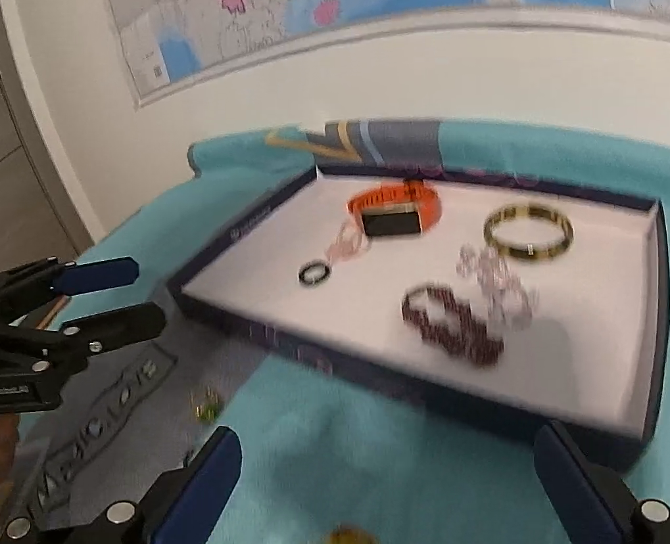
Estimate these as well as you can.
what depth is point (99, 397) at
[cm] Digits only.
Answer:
24.3
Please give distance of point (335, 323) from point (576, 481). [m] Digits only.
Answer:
0.175
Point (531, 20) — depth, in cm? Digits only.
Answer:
26.0
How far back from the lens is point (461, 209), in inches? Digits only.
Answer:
11.6
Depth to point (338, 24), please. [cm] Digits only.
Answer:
37.2
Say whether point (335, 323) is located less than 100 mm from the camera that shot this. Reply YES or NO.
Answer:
NO
